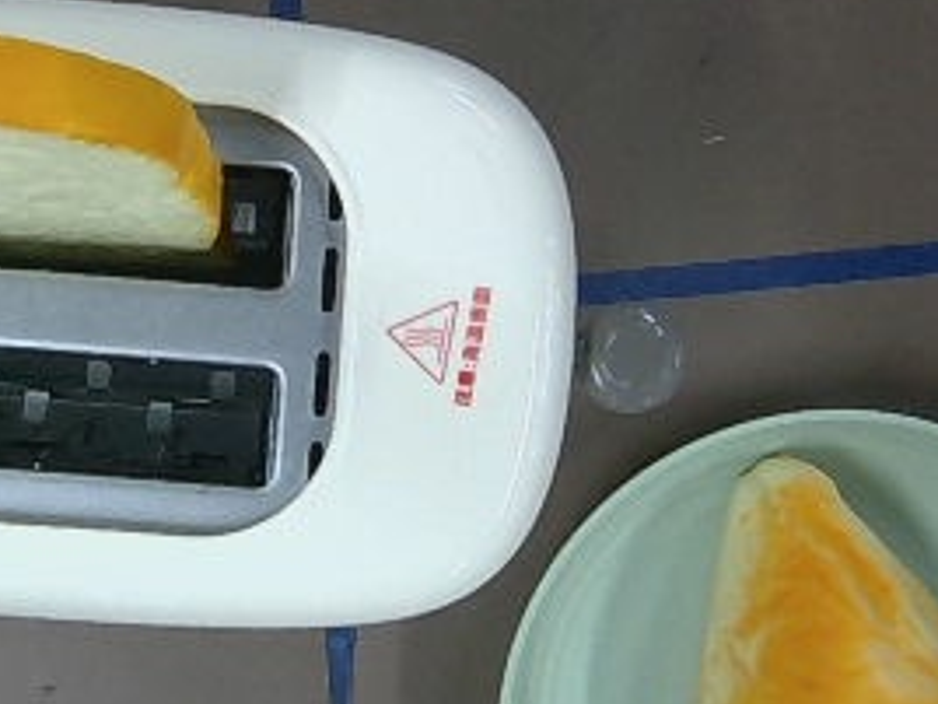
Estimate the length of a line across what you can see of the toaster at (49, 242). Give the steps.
True size ≈ 12.8 cm
Endpoints: (22, 612), (67, 1)
Apparent size = sqrt((67 - 22)^2 + (612 - 1)^2) = 613 px
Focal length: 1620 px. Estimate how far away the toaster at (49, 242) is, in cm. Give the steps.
Distance = focal length * true size / apparent size = 1620 * 12.8 / 613 = 33.8 cm
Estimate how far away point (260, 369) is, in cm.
34.1
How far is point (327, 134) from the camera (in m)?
0.33
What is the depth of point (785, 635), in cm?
46.4
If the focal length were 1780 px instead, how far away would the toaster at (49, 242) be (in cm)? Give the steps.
Distance = focal length * true size / apparent size = 1780 * 12.8 / 613 = 37.2 cm
